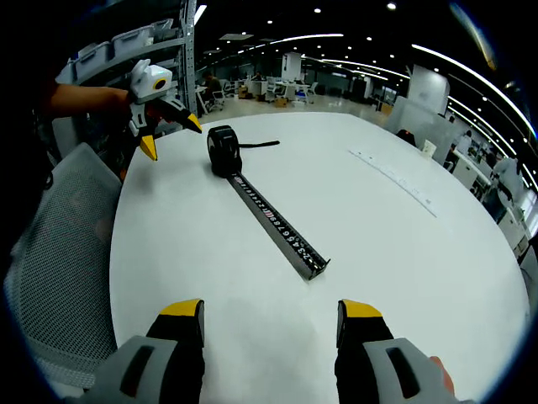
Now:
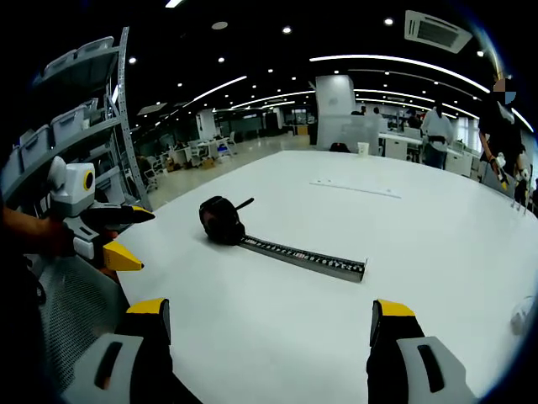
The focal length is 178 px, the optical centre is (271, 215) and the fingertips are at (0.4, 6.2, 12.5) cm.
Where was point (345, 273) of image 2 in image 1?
[300, 260]
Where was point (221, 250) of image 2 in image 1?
[210, 177]
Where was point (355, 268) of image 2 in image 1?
[310, 261]
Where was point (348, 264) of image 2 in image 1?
[307, 252]
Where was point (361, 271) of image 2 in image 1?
[316, 269]
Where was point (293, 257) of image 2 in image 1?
[261, 211]
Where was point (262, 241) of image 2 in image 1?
[249, 183]
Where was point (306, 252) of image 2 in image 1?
[277, 213]
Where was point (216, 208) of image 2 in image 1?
[217, 136]
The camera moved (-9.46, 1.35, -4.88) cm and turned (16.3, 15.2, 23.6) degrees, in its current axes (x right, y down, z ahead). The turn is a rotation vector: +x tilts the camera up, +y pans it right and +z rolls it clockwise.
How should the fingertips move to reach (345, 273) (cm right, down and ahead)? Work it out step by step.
In image 1: (300, 260)
Lens distortion: too large to triangulate
Depth by eye ≈ 22.3 cm
Right of the camera ≈ 10.3 cm
Down from the camera ≈ 8.0 cm
Offset = (right, down, depth) - fingertips = (10.3, 8.0, 22.3) - (0.4, 6.2, 12.5) = (9.9, 1.8, 9.8) cm
Is that point where the fingertips would close? no
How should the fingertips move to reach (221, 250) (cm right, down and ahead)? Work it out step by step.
In image 1: (210, 177)
Lens distortion: small
Corrected for the turn = (210, 177) rotated by (-16.3, -15.2, -23.6) degrees = (150, 268)
Shift in x = 150 - 221 = -71 px
Pixels from centre = 150 - 271 = -121 px
Depth = (focal length · move right - pixels from centre · move ahead) / shift = (178 · (-9.46) - (-121) · (-4.88)) / (-71) = (-1683.88 - 590.48) / (-71) = -2274.36 / (-71) = 32.0 cm
Right of the camera ≈ -9.4 cm
Down from the camera ≈ 6.6 cm
Offset = (right, down, depth) - fingertips = (-9.4, 6.6, 32.0) - (0.4, 6.2, 12.5) = (-9.8, 0.4, 19.5) cm
Is that point where the fingertips would close? no
